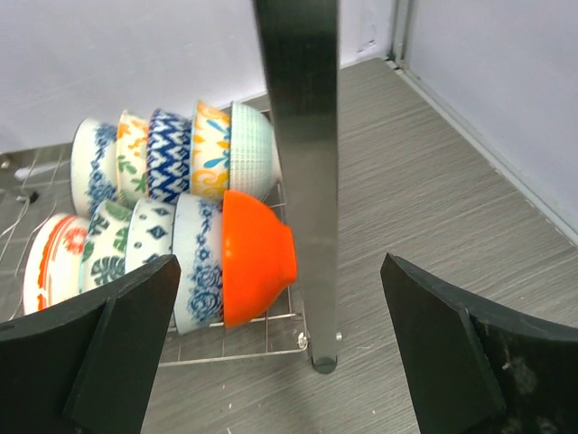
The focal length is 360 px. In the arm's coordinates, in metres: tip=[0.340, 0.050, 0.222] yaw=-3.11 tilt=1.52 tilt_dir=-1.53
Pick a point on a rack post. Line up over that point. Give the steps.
Rack post: pixel (298, 29)
Spot straight below the gripper: (317, 381)
Gap right in the image ≈ 0.019 m, after correcting for the viewing angle (in raw pixels, the point is left of the landing spot)
Gap up in the image ≈ 0.005 m
Image right, in the arm's axes = (cos(yaw), sin(yaw)) = (cos(-3.11), sin(-3.11)) = (-1.000, -0.032)
Image up, in the arm's axes = (-sin(yaw), cos(yaw)) = (0.032, -1.000)
Move = gap right × image right + gap up × image up = 0.019 × (-1.000, -0.032) + 0.005 × (0.032, -1.000) = (-0.019, -0.006) m
Goal = tip + move = (0.340, 0.050) + (-0.019, -0.006) = (0.321, 0.044) m
Distance to move = √((-0.019)² + (-0.006)²) = 0.01992 m
Lined up to begin with (within 0.02 m)? 0.01992 < 0.02, so yes
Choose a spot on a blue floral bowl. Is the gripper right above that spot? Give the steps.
Blue floral bowl: pixel (197, 234)
Spot straight below the gripper: (317, 381)
Gap right in the image ≈ -0.071 m
Gap up in the image ≈ 0.068 m
Image right, in the arm's axes = (cos(yaw), sin(yaw)) = (cos(-3.11), sin(-3.11)) = (-1.000, -0.032)
Image up, in the arm's axes = (-sin(yaw), cos(yaw)) = (0.032, -1.000)
Move = gap right × image right + gap up × image up = -0.071 × (-1.000, -0.032) + 0.068 × (0.032, -1.000) = (0.073, -0.066) m
Goal = tip + move = (0.340, 0.050) + (0.073, -0.066) = (0.413, -0.016) m
Distance to move = √(0.073² + (-0.066)²) = 0.098 m
Lined up (within 0.02 m)? 0.098 ≥ 0.02, so no
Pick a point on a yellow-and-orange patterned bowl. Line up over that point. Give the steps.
Yellow-and-orange patterned bowl: pixel (211, 126)
Spot straight below the gripper: (317, 381)
Gap right in the image ≈ -0.074 m
Gap up in the image ≈ 0.186 m
Image right, in the arm's axes = (cos(yaw), sin(yaw)) = (cos(-3.11), sin(-3.11)) = (-1.000, -0.032)
Image up, in the arm's axes = (-sin(yaw), cos(yaw)) = (0.032, -1.000)
Move = gap right × image right + gap up × image up = -0.074 × (-1.000, -0.032) + 0.186 × (0.032, -1.000) = (0.080, -0.184) m
Goal = tip + move = (0.340, 0.050) + (0.080, -0.184) = (0.420, -0.134) m
Distance to move = √(0.080² + (-0.184)²) = 0.201 m
Lined up to begin with (within 0.02 m)? 0.201 ≥ 0.02, so no
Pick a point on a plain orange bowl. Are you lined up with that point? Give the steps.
Plain orange bowl: pixel (259, 259)
Spot straight below the gripper: (317, 381)
Gap right in the image ≈ -0.031 m
Gap up in the image ≈ 0.059 m
Image right, in the arm's axes = (cos(yaw), sin(yaw)) = (cos(-3.11), sin(-3.11)) = (-1.000, -0.032)
Image up, in the arm's axes = (-sin(yaw), cos(yaw)) = (0.032, -1.000)
Move = gap right × image right + gap up × image up = -0.031 × (-1.000, -0.032) + 0.059 × (0.032, -1.000) = (0.033, -0.058) m
Goal = tip + move = (0.340, 0.050) + (0.033, -0.058) = (0.373, -0.008) m
Distance to move = √(0.033² + (-0.058)²) = 0.067 m
Lined up (within 0.02 m)? 0.067 ≥ 0.02, so no
